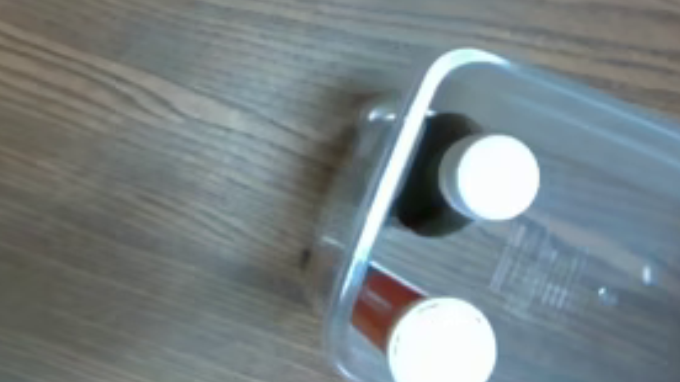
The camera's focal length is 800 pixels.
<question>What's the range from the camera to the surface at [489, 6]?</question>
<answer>0.408 metres</answer>
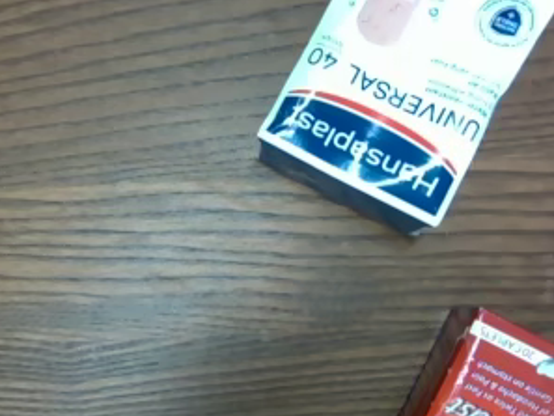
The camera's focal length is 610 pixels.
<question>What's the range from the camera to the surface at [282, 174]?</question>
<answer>0.282 metres</answer>
